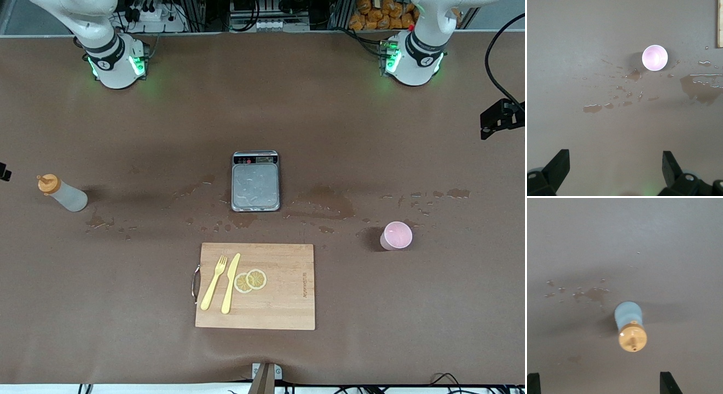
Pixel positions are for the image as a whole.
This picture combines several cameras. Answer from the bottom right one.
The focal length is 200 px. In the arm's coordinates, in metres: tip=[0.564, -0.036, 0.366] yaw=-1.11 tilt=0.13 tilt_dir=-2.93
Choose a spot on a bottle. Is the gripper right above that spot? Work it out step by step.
Bottle: at (629, 324)
Going straight down, the gripper lands at: (613, 289)
Gap right in the picture ≈ 0.036 m
Gap up in the picture ≈ -0.041 m
Picture right, in the arm's axes = (cos(yaw), sin(yaw)) = (cos(-1.11), sin(-1.11)) = (0.445, -0.896)
Picture up, in the arm's axes = (-sin(yaw), cos(yaw)) = (0.896, 0.445)
Move = gap right × picture right + gap up × picture up = 0.036 × (0.445, -0.896) + (-0.041) × (0.896, 0.445) = (-0.021, -0.051) m
Goal = tip + move = (0.564, -0.036) + (-0.021, -0.051) = (0.543, -0.087) m
Length of the move = √((-0.021)² + (-0.051)²) = 0.055 m
Lined up (within 0.02 m)? 0.055 ≥ 0.02, so no
